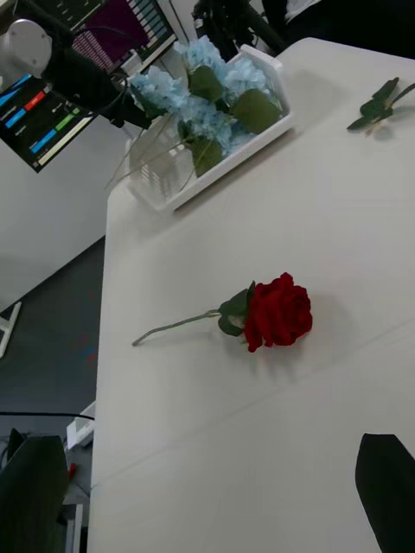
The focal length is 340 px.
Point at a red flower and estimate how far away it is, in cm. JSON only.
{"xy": [280, 312], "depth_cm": 35.6}
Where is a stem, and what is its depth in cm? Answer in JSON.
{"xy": [212, 312], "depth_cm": 48.0}
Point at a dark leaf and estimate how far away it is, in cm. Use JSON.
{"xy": [254, 110], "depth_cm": 68.3}
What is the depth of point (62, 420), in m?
1.75
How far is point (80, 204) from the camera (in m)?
2.55
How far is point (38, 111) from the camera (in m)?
1.74
